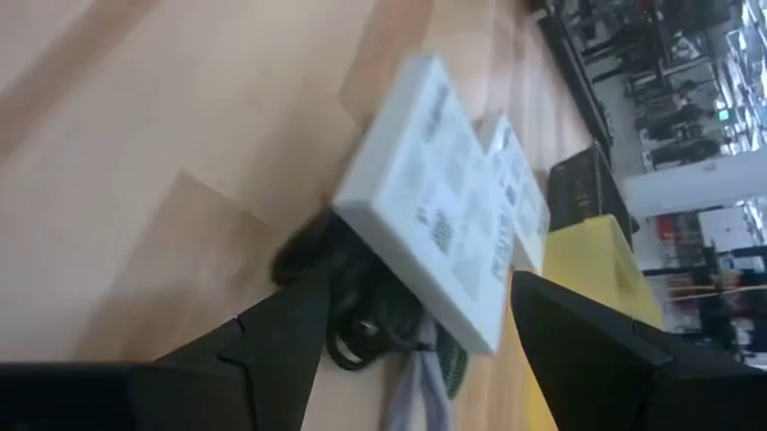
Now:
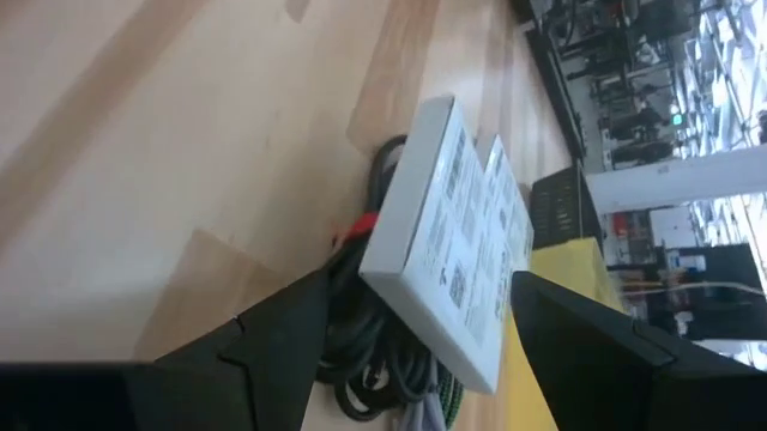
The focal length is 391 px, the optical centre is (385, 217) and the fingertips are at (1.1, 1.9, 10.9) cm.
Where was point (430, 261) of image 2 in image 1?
[404, 197]
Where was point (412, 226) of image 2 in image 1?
[386, 163]
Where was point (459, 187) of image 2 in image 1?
[440, 136]
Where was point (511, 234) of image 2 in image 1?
[521, 210]
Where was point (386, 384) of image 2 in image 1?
[376, 333]
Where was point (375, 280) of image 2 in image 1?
[347, 212]
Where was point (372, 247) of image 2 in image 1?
[347, 184]
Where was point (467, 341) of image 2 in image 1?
[458, 292]
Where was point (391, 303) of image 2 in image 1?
[367, 239]
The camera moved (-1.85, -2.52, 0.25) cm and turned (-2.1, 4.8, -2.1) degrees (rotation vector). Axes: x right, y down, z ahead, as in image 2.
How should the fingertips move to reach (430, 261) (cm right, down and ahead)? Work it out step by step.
Same point in image 1: (404, 197)
Lens distortion: small
Corrected for the turn = (404, 197) rotated by (2.1, -4.8, 2.1) degrees = (372, 183)
Disparity in y = 183 - 261 = -78 px
Pixels from centre = 183 - 217 = -34 px
Depth = (focal length * move down - pixels from centre * move ahead) / disparity = (391 * (-2.52) - (-34) * 0.25) / (-78) = (-985.32 - (-8.5)) / (-78) = -976.82 / (-78) = 12.5 cm
Right of the camera = (x - centre x) * depth / focal length = (430 - 385) * 12.5 / 391 = 1.4 cm
Down from the camera = (y - centre y) * depth / focal length = (261 - 217) * 12.5 / 391 = 1.4 cm
Offset = (right, down, depth) - fingertips = (1.4, 1.4, 12.5) - (1.1, 1.9, 10.9) = (0.3, -0.5, 1.6) cm
Between the fingers? no
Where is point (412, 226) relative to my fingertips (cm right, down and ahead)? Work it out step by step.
Same point in image 1: (386, 163)
Lens distortion: small
Corrected for the turn = (386, 163) rotated by (2.1, -4.8, 2.1) degrees = (355, 148)
Disparity in y = 148 - 226 = -78 px
Pixels from centre = 148 - 217 = -69 px
Depth = (focal length * move down - pixels from centre * move ahead) / disparity = (391 * (-2.52) - (-69) * 0.25) / (-78) = (-985.32 - (-17.25)) / (-78) = -968.07 / (-78) = 12.4 cm
Right of the camera = (x - centre x) * depth / focal length = (412 - 385) * 12.4 / 391 = 0.9 cm
Down from the camera = (y - centre y) * depth / focal length = (226 - 217) * 12.4 / 391 = 0.3 cm
Offset = (right, down, depth) - fingertips = (0.9, 0.3, 12.4) - (1.1, 1.9, 10.9) = (-0.2, -1.6, 1.5) cm
Between the fingers? no
